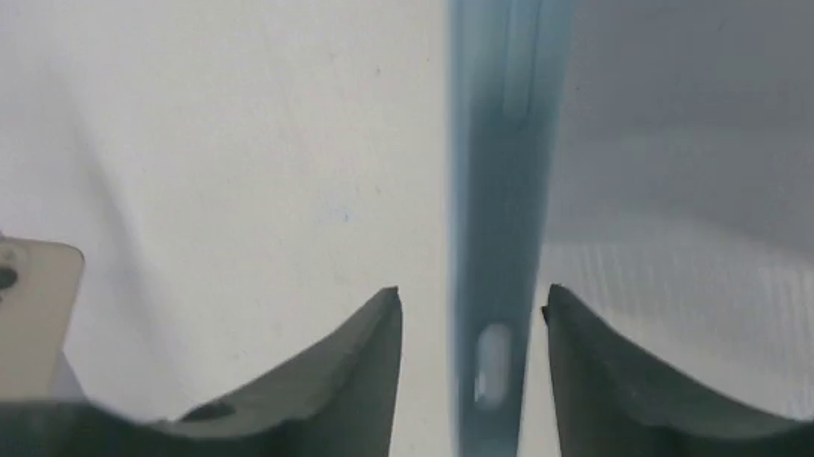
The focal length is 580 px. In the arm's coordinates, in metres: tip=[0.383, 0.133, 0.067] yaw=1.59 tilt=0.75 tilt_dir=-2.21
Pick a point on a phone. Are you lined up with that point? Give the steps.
Phone: pixel (45, 263)
Spot straight below the gripper: (574, 226)
Offset right in the picture ≈ -0.274 m
Offset up in the picture ≈ -0.071 m
Picture right, in the arm's axes = (cos(yaw), sin(yaw)) = (cos(1.59), sin(1.59)) = (-0.019, 1.000)
Picture up, in the arm's axes = (-sin(yaw), cos(yaw)) = (-1.000, -0.019)
Move = offset right * picture right + offset up * picture up = -0.274 * (-0.019, 1.000) + (-0.071) * (-1.000, -0.019) = (0.076, -0.273) m
New position = tip + move = (0.383, 0.133) + (0.076, -0.273) = (0.459, -0.140) m
Distance to move = sqrt(0.076^2 + (-0.273)^2) = 0.283 m
Lined up (within 0.02 m)? 0.283 >= 0.02, so no
